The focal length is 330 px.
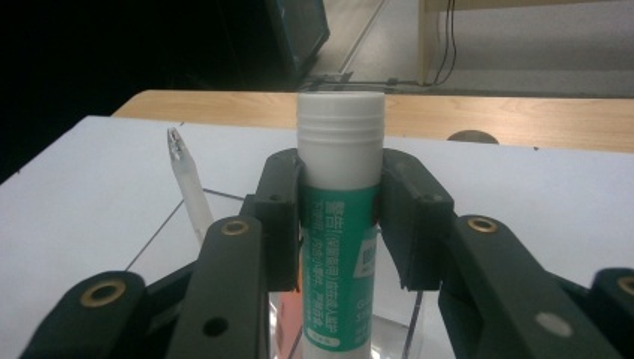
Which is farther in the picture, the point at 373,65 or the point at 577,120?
the point at 373,65

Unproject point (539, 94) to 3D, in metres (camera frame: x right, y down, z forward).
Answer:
(0.913, -0.346, 1.323)

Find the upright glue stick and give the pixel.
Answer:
[338, 225]

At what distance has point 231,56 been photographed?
138.2 centimetres

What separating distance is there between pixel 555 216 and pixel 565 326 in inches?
9.20

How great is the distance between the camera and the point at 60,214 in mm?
356

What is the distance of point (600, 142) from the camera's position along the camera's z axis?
0.963ft

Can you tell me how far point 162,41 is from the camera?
1253 mm

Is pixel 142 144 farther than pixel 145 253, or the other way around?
pixel 142 144

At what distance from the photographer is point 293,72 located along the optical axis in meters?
1.601

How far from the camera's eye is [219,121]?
1.484ft

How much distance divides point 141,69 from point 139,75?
0.024 m

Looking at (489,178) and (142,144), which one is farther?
(142,144)

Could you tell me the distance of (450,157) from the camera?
0.293 m

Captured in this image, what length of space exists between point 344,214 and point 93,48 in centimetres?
135.5

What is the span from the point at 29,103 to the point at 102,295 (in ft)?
4.046

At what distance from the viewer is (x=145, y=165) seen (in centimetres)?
38.7

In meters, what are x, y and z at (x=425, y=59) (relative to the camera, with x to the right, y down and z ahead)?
(0.497, -0.548, 1.478)
